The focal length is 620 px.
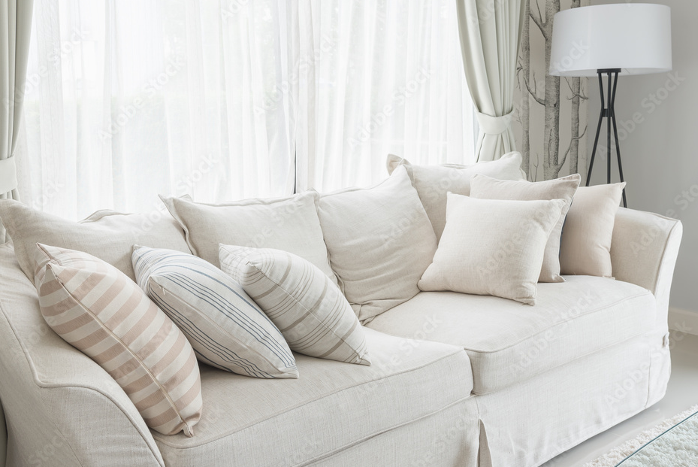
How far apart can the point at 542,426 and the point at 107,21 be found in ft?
6.59

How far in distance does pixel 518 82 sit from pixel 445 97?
617 millimetres

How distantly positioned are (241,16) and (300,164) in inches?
25.5

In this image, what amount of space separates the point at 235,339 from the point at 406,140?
1.77 metres

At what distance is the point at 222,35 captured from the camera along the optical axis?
240 cm

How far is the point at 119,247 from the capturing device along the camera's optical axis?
1.84 metres

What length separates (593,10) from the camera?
9.77 feet

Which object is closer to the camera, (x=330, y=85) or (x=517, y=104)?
(x=330, y=85)

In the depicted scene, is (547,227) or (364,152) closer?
(547,227)

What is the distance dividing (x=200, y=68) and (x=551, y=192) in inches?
56.6

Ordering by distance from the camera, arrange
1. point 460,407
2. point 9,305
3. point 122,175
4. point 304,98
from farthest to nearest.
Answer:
point 304,98 → point 122,175 → point 460,407 → point 9,305

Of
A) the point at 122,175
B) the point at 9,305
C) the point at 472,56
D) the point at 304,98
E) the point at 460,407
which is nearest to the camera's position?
the point at 9,305

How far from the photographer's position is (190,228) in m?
2.01

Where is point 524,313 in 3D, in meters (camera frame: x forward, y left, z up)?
(2.11, -0.59, -0.27)

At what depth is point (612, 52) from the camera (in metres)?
2.96

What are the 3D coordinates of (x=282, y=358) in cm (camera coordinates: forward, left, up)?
(164, 17, -33)

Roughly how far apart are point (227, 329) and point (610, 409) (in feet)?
5.08

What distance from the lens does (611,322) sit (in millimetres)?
2239

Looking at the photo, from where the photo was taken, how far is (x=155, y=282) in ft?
5.00

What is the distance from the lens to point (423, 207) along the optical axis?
2.61m

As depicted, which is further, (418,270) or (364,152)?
(364,152)

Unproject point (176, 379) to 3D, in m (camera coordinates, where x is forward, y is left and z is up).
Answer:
(1.41, 0.39, -0.33)

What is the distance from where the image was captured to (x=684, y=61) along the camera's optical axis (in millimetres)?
3448
